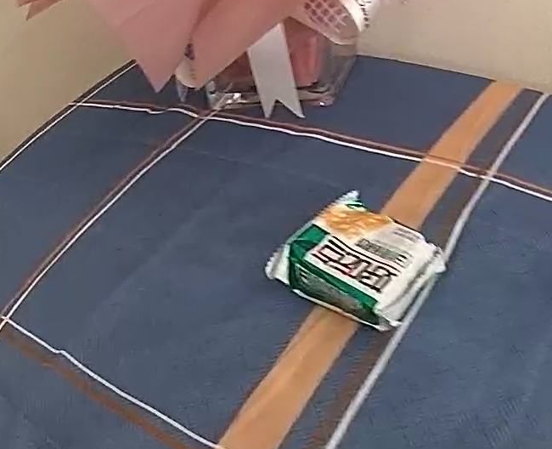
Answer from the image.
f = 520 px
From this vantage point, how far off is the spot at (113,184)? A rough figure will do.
39cm.
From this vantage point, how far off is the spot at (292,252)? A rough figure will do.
25cm.
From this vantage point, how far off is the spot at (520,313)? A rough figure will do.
23cm.
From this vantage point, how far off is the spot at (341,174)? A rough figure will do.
34cm.
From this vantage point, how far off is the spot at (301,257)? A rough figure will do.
25cm.
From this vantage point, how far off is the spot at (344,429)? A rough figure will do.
20cm.
